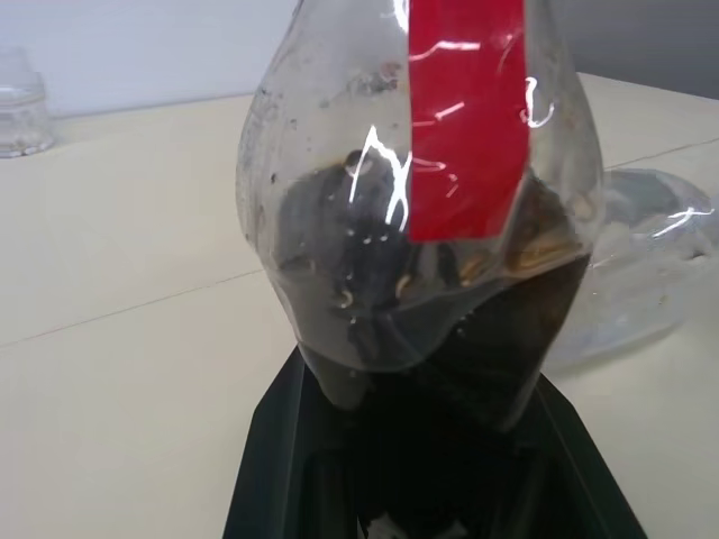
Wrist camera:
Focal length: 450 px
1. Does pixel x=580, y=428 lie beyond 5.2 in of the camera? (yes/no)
No.
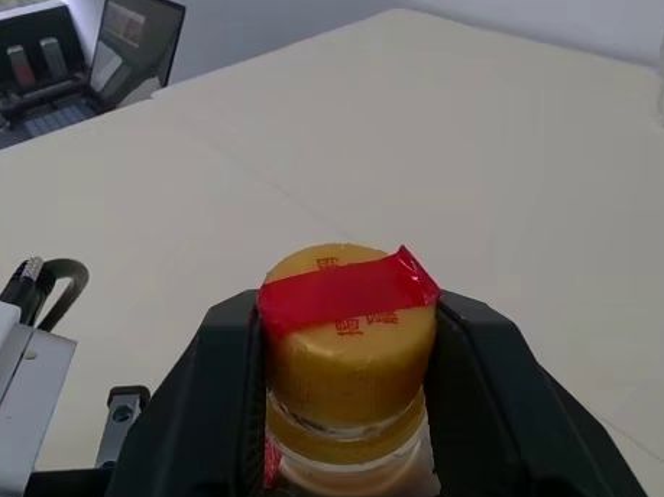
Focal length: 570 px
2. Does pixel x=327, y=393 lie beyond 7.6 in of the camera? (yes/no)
No.
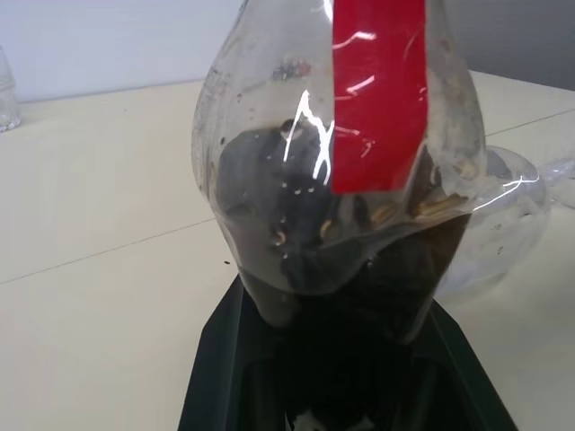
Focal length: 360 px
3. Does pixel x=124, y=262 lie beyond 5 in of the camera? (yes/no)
Yes.
